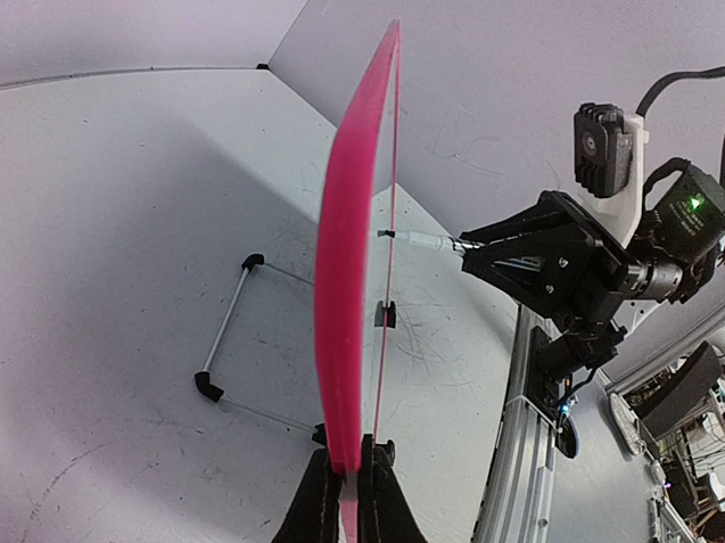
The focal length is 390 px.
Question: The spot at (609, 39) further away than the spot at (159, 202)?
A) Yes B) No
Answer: A

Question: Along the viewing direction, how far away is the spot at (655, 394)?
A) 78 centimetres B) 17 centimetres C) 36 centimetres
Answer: A

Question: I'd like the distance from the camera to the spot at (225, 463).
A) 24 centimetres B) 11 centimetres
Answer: A

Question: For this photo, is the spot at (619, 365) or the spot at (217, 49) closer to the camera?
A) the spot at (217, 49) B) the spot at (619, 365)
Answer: A

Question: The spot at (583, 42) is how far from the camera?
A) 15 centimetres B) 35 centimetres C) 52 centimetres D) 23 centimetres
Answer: C

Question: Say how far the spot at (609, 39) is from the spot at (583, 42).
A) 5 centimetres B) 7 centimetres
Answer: A

